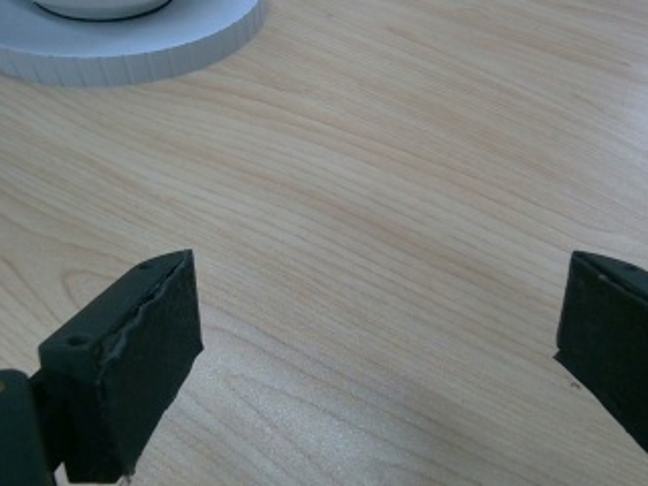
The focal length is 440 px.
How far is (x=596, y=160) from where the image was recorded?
205 millimetres

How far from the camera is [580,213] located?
0.18 m

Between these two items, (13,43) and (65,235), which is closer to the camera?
(65,235)

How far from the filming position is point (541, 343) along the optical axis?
0.14 meters

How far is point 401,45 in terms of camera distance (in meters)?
0.26

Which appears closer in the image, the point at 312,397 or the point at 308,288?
the point at 312,397

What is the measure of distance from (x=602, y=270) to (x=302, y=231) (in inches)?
4.35

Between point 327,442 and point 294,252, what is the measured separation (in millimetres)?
66

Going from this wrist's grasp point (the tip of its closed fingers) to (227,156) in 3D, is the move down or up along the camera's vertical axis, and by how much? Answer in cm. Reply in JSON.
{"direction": "up", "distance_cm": 4.3}

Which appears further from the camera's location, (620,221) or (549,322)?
(620,221)

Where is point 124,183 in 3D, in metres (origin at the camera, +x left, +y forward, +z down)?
(0.078, 0.174, -0.023)

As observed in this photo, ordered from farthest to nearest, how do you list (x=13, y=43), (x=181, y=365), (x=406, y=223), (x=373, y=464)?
(x=13, y=43)
(x=406, y=223)
(x=373, y=464)
(x=181, y=365)

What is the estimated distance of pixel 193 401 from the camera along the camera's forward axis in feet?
0.41

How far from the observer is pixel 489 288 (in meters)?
0.16

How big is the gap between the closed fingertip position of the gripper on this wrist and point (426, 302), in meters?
0.05

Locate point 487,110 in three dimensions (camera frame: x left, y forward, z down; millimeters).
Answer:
(-84, 223, -68)

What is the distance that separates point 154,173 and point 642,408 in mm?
172

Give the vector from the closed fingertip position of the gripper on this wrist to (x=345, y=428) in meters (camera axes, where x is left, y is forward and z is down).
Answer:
(0.007, 0.013, 0.046)

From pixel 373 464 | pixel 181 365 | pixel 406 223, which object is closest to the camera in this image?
pixel 181 365

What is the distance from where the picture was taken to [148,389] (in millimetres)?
75

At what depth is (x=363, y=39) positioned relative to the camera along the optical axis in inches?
10.05

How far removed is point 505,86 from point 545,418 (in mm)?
178

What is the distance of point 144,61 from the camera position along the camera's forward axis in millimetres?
208

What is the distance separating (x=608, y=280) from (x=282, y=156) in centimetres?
14.4

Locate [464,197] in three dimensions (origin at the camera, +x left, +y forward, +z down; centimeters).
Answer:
(-6.0, 18.4, -1.9)

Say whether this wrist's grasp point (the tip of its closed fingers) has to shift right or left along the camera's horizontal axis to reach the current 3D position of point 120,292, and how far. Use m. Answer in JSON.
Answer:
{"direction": "left", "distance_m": 0.049}

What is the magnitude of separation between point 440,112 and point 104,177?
0.511ft
